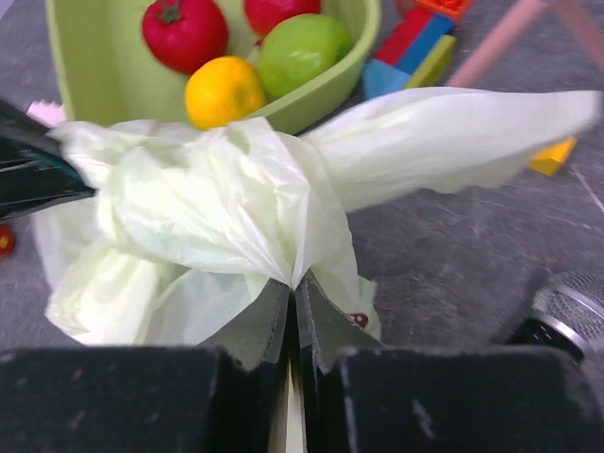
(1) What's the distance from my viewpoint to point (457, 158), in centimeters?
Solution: About 14.6 centimeters.
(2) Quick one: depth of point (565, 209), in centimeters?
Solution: Maybe 30.9 centimeters.
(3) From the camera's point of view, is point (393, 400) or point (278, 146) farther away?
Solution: Point (278, 146) is more distant.
